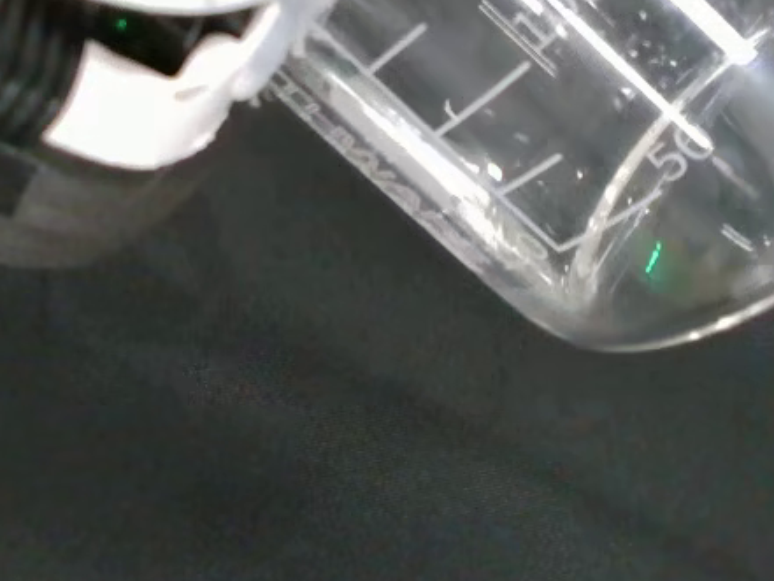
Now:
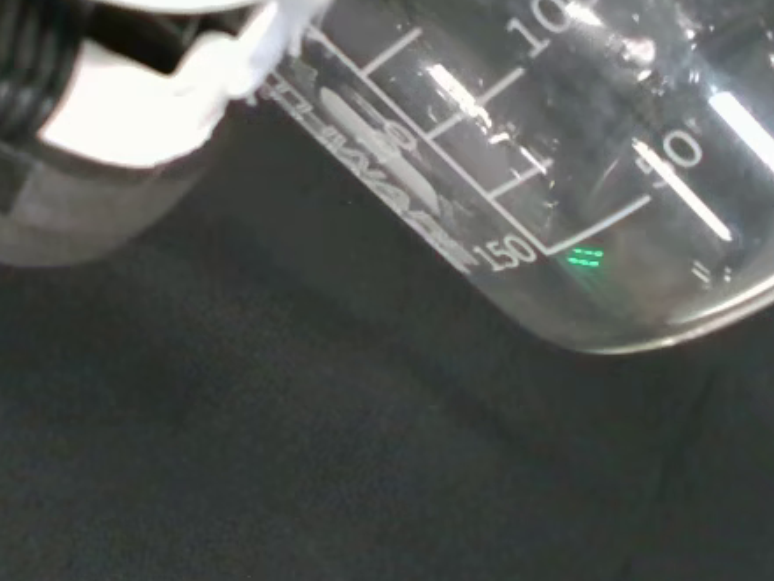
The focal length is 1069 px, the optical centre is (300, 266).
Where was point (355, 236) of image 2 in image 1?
[429, 314]
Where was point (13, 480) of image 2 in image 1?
out of view
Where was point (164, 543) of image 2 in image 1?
out of view
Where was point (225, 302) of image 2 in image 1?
[286, 404]
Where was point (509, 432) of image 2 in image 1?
[663, 533]
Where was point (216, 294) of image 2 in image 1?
[274, 395]
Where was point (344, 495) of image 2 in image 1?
out of view
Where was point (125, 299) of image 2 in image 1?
[168, 410]
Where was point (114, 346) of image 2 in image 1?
[162, 466]
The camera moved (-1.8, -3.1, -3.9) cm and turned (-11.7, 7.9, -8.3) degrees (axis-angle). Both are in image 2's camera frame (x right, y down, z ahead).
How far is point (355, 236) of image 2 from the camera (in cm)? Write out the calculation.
In image 1: (429, 314)
Lens distortion: small
Without the rotation = (429, 314) rotated by (11.7, -7.9, 8.3) degrees = (289, 103)
Shift in y = 103 − 236 = -133 px
Pixels from centre = 103 − 266 = -163 px
Depth = (focal length × move down − pixels from centre × move ahead) ÷ shift = (1069 × (-3.1) − (-163) × (-3.9)) ÷ (-133) = (-3313.9 − 635.7) ÷ (-133) = -3949.6 ÷ (-133) = 29.7 cm
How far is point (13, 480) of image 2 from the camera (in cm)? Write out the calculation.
In image 1: out of view, so can't triangulate
Depth by eye ≈ 25.9 cm
